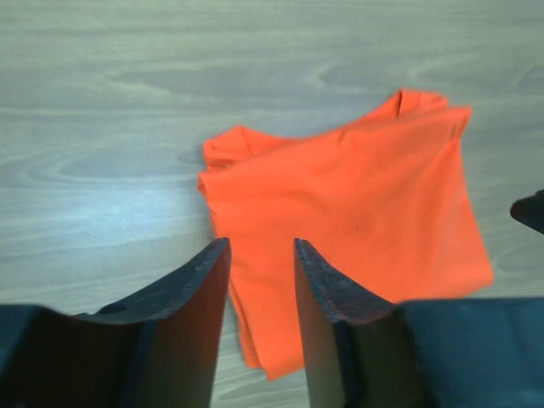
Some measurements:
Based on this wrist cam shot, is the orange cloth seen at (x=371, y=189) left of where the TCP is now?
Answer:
no
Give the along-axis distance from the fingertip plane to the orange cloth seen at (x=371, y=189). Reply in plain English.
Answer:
Along the gripper's pointing direction, the orange cloth seen at (x=371, y=189) lies ahead of the fingertips by 12.3 centimetres.
